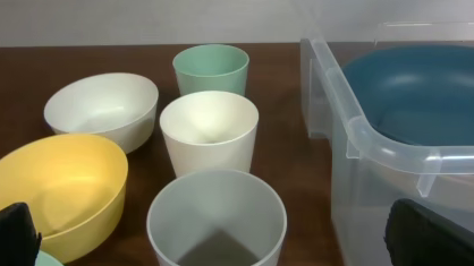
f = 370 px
nearer jaws the white cup at x=208, y=120 vs the green cup at x=210, y=66 = the white cup
the bowl at x=61, y=174 distance from fingertips = 29 centimeters
